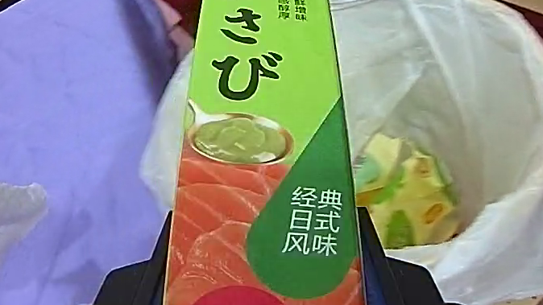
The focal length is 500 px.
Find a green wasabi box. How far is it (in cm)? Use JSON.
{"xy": [263, 142], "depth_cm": 11.2}
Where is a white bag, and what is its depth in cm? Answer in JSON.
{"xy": [500, 78], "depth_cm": 32.7}
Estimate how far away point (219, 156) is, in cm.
10.9
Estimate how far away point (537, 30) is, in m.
0.32
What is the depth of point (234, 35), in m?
0.13
